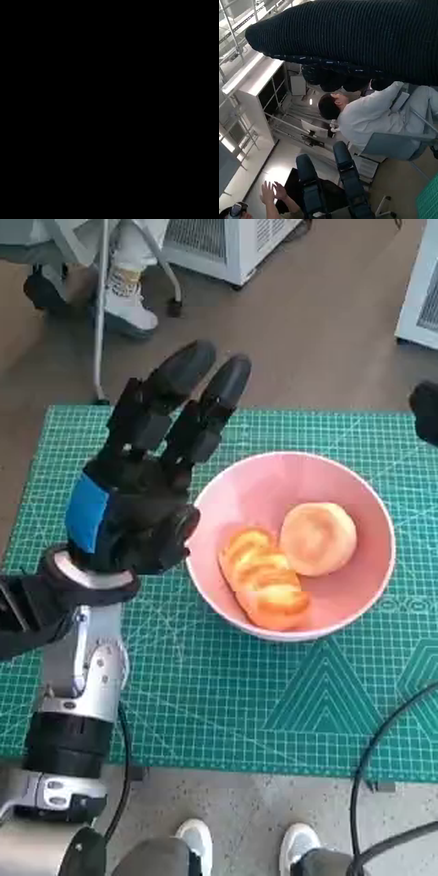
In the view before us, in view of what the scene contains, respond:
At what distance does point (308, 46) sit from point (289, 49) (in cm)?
1.0

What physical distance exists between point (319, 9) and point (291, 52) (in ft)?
0.068

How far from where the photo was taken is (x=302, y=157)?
0.156 m

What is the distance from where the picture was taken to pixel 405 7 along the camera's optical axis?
6.0 centimetres

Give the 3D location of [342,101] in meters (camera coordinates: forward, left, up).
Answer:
(1.168, -0.092, 0.051)

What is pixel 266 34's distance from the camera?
0.081m

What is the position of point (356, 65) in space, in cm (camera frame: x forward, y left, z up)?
(7.1, -1.1, 1.7)

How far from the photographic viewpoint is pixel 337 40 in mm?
69

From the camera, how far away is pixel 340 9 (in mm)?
68

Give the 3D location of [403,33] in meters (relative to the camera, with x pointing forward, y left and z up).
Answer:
(0.060, -0.025, 0.026)

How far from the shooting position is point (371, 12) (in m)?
0.064

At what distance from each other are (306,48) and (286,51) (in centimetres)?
1.1

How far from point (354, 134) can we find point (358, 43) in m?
1.106

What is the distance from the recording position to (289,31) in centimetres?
7.6

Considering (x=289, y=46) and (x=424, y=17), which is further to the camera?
(x=289, y=46)

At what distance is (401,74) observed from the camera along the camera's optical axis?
0.067 meters

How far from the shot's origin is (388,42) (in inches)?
2.50

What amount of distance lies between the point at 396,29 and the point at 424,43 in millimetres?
10
